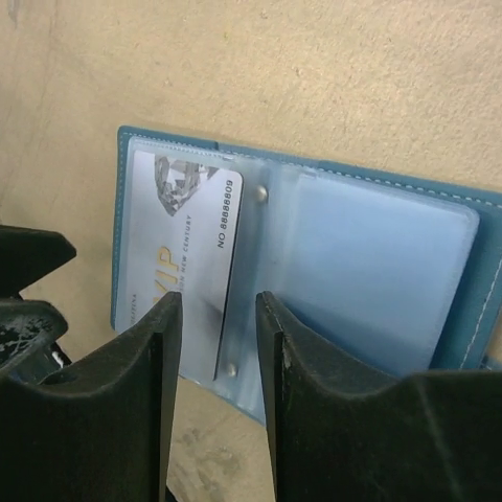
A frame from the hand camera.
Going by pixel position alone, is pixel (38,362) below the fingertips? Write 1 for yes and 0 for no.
1
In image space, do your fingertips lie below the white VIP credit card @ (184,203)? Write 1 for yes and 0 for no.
1
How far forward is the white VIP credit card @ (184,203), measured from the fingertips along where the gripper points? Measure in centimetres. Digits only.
3.3
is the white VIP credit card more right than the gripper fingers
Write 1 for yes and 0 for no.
0
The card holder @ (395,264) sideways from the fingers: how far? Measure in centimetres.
right 4.9
